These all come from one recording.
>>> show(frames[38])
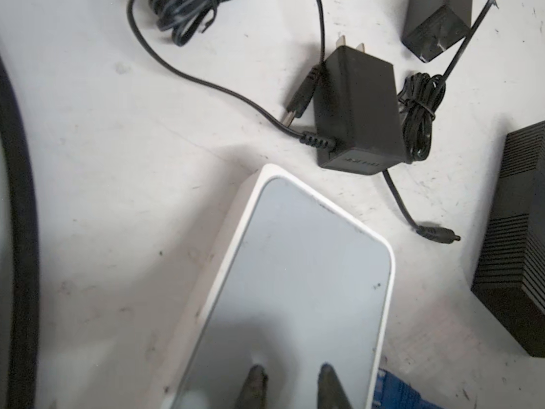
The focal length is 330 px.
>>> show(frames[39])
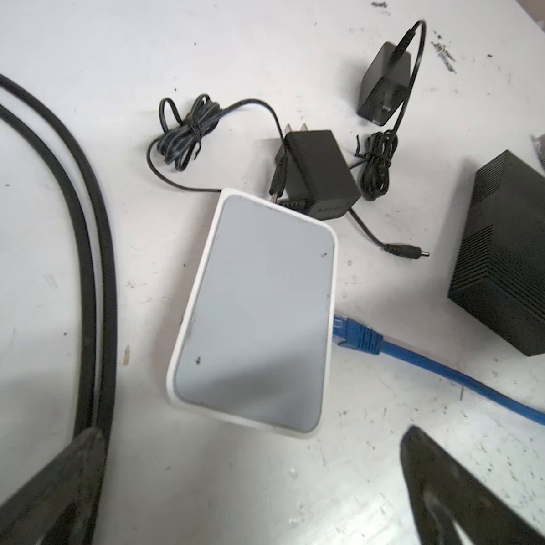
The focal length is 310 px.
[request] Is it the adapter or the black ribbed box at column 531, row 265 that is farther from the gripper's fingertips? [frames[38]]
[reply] black ribbed box
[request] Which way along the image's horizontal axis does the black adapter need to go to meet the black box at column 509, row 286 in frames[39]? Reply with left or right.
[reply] right
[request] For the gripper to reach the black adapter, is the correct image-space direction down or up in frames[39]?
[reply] up
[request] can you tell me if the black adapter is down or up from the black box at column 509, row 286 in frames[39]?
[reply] up
